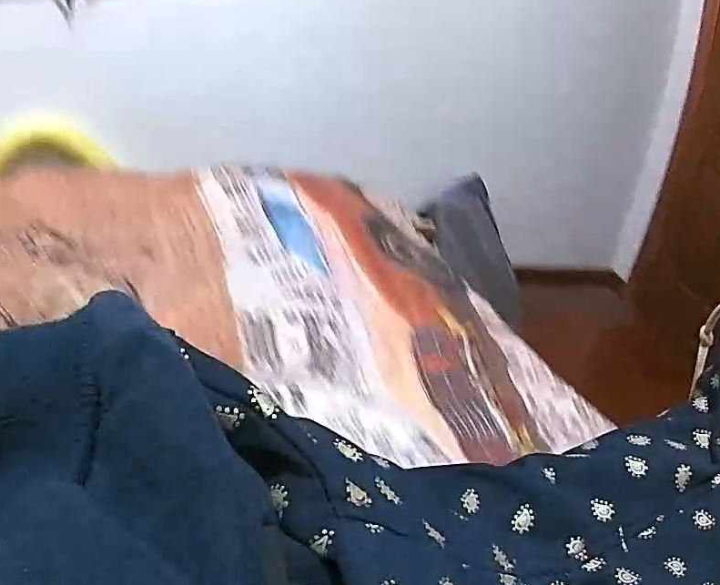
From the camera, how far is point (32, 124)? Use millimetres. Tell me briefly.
The depth of point (32, 124) is 1128 millimetres.
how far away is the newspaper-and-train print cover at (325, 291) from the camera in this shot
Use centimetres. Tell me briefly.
The range from the camera to the newspaper-and-train print cover at (325, 291) is 55.0 centimetres.
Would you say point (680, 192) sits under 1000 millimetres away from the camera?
nope
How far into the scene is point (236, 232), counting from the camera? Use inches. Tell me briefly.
The depth of point (236, 232) is 24.4 inches.
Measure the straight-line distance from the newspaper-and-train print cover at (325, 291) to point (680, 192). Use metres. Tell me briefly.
The distance separating the newspaper-and-train print cover at (325, 291) and point (680, 192) is roughly 1.919 metres.
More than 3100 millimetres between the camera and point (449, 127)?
nope
